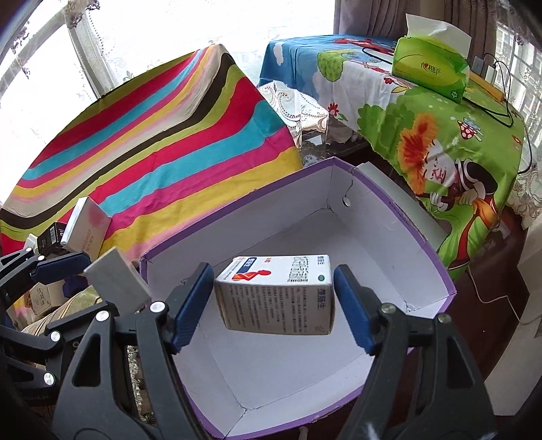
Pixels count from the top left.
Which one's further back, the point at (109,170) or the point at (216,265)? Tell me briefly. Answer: That's the point at (109,170).
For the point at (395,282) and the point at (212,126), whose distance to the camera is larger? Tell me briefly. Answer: The point at (212,126), it's more distant.
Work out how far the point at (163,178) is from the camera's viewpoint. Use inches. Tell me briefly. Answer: The camera is 12.3 inches from the point at (163,178).
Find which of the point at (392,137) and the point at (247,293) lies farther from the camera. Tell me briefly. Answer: It's the point at (392,137).
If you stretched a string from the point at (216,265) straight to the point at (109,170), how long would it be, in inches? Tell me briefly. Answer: It comes to 14.0 inches.
